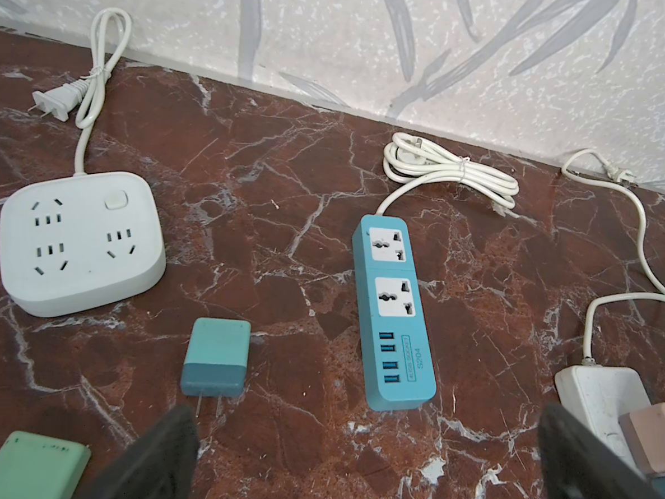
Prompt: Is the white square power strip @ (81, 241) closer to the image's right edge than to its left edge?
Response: no

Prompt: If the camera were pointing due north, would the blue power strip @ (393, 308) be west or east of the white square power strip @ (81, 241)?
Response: east

